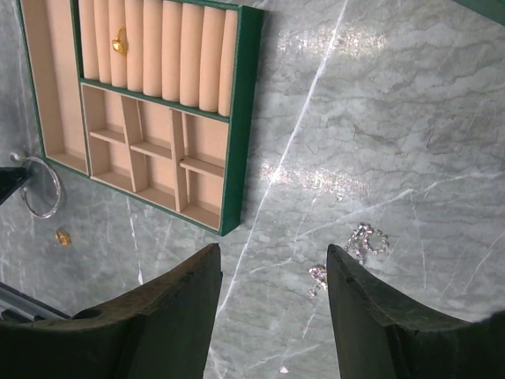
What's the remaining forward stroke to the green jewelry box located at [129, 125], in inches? 5.7
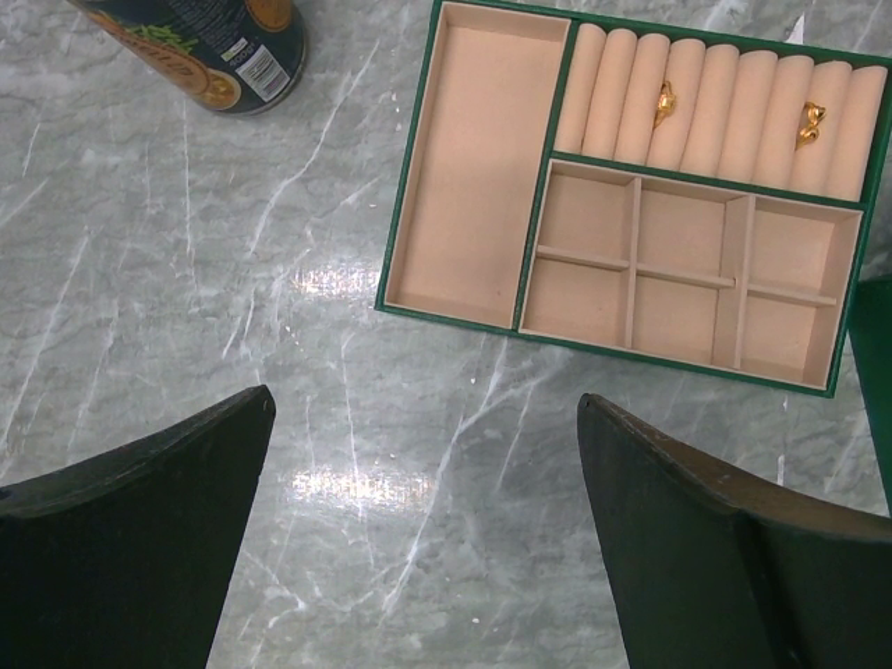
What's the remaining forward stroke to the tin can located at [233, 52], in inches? 6.4
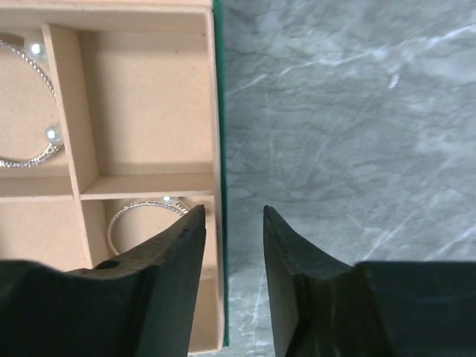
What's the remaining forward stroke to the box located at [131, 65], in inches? 2.6
